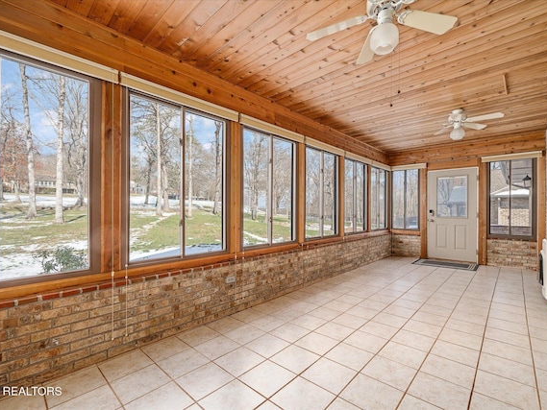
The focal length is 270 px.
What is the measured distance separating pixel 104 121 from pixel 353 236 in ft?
15.3

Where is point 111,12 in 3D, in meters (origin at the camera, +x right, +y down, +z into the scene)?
(-1.27, -1.52, 2.19)

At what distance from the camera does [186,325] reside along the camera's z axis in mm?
2855

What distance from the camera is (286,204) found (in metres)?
4.26

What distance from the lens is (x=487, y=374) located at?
2042mm

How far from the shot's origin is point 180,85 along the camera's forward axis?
2.87 metres

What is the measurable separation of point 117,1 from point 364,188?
5469 mm

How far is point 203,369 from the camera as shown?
2.18 m

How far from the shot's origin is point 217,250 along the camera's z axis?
128 inches

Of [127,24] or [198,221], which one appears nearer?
[127,24]

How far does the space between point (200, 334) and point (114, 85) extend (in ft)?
8.03

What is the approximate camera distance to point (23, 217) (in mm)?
2073

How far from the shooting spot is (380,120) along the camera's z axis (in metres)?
4.65

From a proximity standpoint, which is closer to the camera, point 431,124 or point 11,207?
point 11,207

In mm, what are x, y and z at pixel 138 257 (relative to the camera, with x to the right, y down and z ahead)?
(-1257, 496, 2602)

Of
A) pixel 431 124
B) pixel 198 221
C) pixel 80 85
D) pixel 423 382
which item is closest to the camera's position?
pixel 423 382

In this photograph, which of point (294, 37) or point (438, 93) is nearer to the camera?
point (294, 37)

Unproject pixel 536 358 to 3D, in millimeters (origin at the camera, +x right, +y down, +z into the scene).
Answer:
(2240, 1307, 2242)

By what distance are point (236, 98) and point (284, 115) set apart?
0.94 m

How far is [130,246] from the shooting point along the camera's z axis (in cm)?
254

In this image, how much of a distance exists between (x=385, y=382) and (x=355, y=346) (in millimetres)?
529

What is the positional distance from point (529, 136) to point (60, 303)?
762 centimetres

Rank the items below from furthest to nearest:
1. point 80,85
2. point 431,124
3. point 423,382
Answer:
1. point 431,124
2. point 80,85
3. point 423,382
